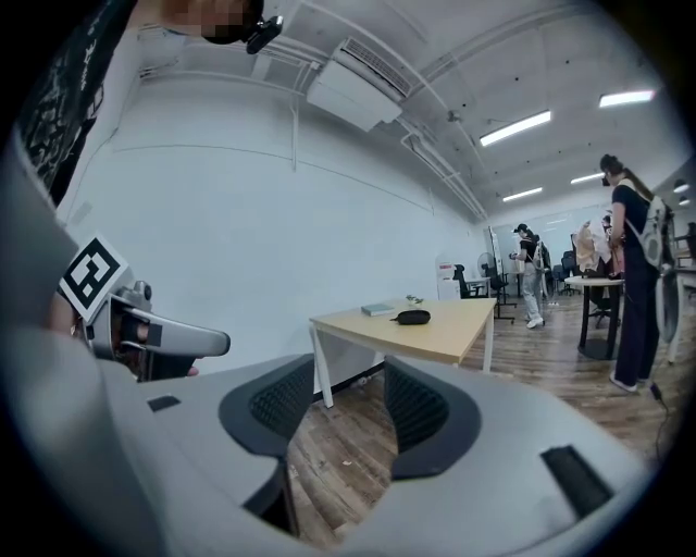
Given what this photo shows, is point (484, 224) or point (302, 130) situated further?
point (484, 224)

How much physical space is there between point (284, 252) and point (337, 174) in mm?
1083

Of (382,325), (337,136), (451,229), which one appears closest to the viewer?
(382,325)

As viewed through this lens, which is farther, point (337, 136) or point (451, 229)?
point (451, 229)

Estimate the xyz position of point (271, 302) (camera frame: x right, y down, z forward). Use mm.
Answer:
(-558, 212, 1117)

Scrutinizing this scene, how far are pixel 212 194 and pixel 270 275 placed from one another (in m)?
0.76

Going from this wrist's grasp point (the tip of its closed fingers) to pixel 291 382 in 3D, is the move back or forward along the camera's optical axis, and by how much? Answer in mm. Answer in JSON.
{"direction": "back", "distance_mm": 21}

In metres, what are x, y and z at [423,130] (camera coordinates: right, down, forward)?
(1.192, -2.272, 1.948)

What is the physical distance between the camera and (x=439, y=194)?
3.40 meters

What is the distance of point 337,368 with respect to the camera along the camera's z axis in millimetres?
1349

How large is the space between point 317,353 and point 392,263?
1.32 m

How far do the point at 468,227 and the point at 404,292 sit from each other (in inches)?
176.89

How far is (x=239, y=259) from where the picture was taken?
1.02m

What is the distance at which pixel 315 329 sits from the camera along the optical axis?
1149 millimetres

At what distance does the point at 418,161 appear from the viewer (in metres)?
2.95

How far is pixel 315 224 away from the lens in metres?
1.41

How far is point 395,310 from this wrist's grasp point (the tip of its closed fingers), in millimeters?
1069

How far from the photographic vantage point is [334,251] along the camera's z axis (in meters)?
1.49

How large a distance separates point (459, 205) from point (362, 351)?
17.404 feet

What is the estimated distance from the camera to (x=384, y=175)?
2150 millimetres

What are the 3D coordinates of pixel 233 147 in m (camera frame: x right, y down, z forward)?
(-0.966, -1.066, 1.002)

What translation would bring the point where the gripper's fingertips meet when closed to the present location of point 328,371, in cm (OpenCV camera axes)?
(-15.9, 79.9, 119.2)

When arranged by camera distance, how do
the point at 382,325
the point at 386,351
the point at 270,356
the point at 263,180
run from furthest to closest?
the point at 263,180 → the point at 270,356 → the point at 382,325 → the point at 386,351

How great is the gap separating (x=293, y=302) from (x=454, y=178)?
3.76 metres

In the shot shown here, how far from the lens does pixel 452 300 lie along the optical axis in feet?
4.01

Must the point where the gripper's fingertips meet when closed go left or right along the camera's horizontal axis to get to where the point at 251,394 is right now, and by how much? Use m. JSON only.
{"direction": "left", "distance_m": 0.037}
